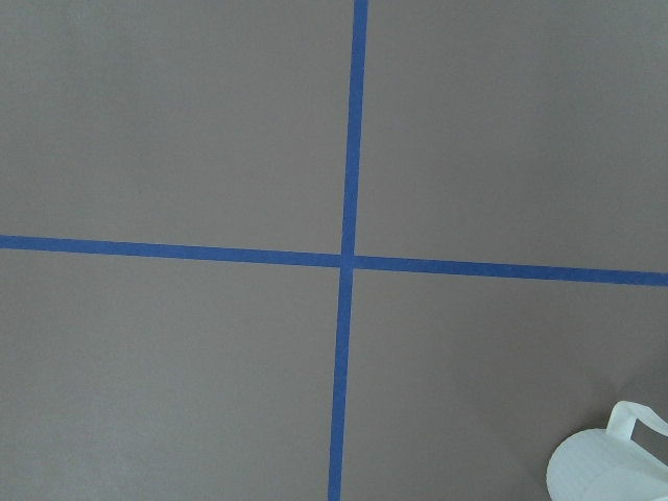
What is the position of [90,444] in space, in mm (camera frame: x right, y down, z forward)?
(-192, 150, 381)

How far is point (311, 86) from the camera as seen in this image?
35.4cm

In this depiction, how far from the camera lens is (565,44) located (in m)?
0.346

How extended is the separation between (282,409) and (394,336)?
0.103 m

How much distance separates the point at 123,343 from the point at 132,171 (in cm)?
13.2

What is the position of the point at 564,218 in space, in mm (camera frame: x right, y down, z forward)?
(169, -25, 357)

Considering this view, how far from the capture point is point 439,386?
370mm

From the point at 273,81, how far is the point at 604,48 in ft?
0.783

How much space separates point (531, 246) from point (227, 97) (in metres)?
0.250

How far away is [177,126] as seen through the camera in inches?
14.13

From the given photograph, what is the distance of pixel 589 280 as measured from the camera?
1.180ft

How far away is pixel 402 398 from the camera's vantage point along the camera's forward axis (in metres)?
0.371

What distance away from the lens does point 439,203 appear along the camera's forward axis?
35.8cm

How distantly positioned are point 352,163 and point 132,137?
0.165m

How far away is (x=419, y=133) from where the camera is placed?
35.4 centimetres

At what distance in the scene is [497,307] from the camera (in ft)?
1.192

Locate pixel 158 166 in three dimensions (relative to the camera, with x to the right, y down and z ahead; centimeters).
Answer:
(-13.1, -6.5, 36.2)

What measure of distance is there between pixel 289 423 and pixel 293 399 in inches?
0.76
